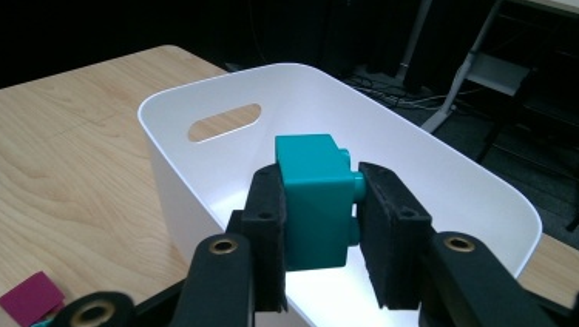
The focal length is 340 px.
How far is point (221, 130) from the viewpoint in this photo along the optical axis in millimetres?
480

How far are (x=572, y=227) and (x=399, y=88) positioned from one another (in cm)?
114.6

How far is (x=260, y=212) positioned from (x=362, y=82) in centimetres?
210.9

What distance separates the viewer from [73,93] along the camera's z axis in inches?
19.78

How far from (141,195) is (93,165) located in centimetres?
7.9

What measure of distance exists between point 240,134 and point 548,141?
2.038 meters

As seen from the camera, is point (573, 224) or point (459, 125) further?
point (459, 125)

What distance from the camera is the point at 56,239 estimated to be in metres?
0.319

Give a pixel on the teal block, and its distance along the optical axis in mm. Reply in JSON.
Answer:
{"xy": [312, 198], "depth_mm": 94}

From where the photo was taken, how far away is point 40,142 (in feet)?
1.362

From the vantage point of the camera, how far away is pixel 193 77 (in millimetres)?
584

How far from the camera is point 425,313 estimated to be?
7.3cm

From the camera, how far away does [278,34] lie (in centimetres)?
155.2

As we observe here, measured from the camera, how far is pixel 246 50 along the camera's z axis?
64.02 inches

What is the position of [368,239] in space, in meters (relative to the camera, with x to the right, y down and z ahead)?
(0.022, 0.021, 0.092)

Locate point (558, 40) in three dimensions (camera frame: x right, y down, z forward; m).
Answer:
(0.962, -0.440, 1.183)

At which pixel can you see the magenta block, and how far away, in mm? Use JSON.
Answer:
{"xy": [30, 298], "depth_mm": 253}

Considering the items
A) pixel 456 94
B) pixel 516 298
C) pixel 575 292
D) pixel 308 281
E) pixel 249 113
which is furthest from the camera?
pixel 456 94

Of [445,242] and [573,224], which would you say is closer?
[445,242]
